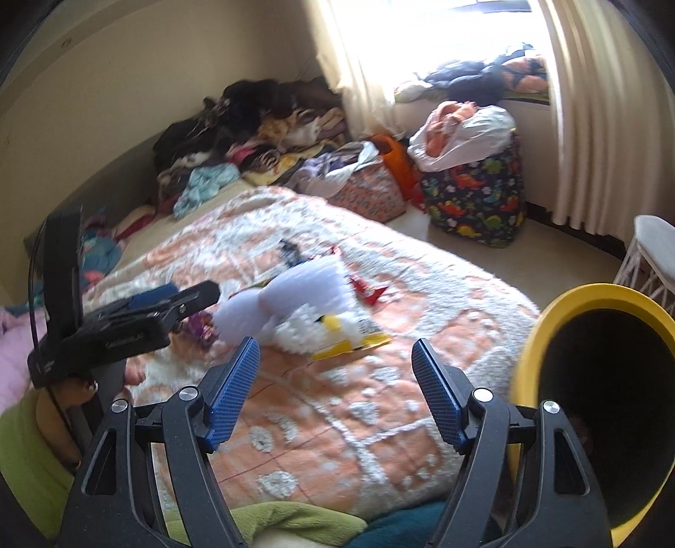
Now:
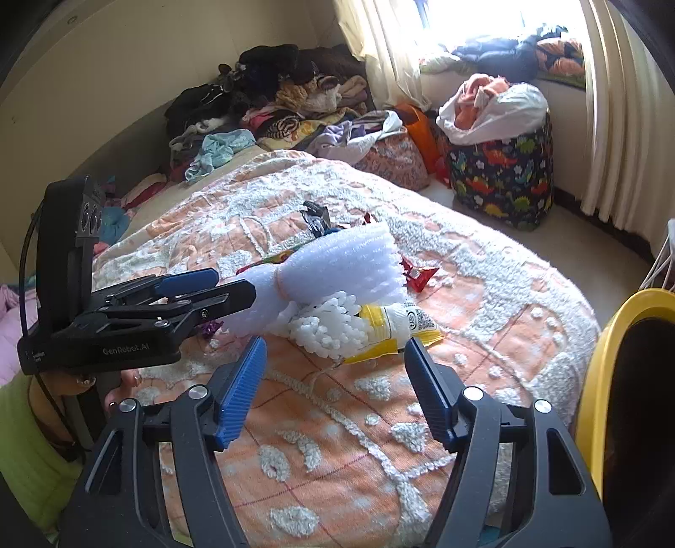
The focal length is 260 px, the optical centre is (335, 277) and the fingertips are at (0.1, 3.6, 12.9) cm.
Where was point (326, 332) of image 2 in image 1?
[295, 332]
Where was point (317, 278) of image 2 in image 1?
[289, 296]
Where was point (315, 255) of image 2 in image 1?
[287, 280]
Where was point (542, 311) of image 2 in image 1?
[478, 314]
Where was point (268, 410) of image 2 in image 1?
[257, 400]
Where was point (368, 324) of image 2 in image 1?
[327, 329]
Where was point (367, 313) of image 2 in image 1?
[325, 321]
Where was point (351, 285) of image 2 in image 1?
[312, 300]
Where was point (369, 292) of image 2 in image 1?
[325, 305]
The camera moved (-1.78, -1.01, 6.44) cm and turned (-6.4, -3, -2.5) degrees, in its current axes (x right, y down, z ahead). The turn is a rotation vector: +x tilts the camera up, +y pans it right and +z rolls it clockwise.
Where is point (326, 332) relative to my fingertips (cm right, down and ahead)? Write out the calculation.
Match in image 1: (295, 332)
Lens distortion: small
Corrected for the turn = (295, 332) rotated by (6.4, 3, 2.5) degrees = (308, 301)
Parallax in y = 301 - 332 = -31 px
Pixels from centre = 301 - 277 = 24 px
Depth = (focal length * move down - pixels from centre * move ahead) / parallax = (260 * (-1.01) - 24 * 6.44) / (-31) = (-262.6 - 154.56) / (-31) = -417.16 / (-31) = 13.5 cm
Right of the camera = (x - centre x) * depth / focal length = (326 - 335) * 13.5 / 260 = -0.5 cm
Down from the camera = (y - centre y) * depth / focal length = (332 - 277) * 13.5 / 260 = 2.9 cm
From the fingertips = (right, down, depth) - fingertips = (-0.5, 2.9, 13.5) - (0.1, 3.6, 12.9) = (-0.6, -0.7, 0.6) cm
Between the fingers? maybe
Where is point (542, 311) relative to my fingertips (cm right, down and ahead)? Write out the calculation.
Match in image 1: (478, 314)
Lens distortion: too large to triangulate
Depth ~ 16.7 cm
Right of the camera ~ 17.6 cm
Down from the camera ~ 3.0 cm
From the fingertips = (right, down, depth) - fingertips = (17.6, 3.0, 16.7) - (0.1, 3.6, 12.9) = (17.5, -0.6, 3.8) cm
Between the fingers? no
